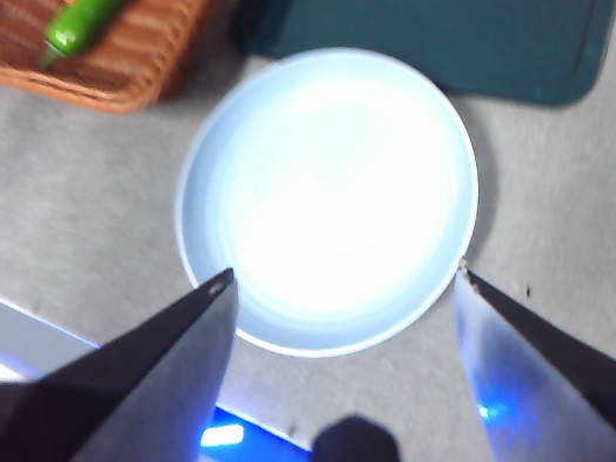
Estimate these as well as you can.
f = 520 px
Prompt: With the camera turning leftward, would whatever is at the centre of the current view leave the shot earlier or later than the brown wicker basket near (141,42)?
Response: earlier

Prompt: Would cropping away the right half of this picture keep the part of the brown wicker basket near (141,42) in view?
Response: yes

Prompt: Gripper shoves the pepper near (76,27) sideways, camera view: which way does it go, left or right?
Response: left

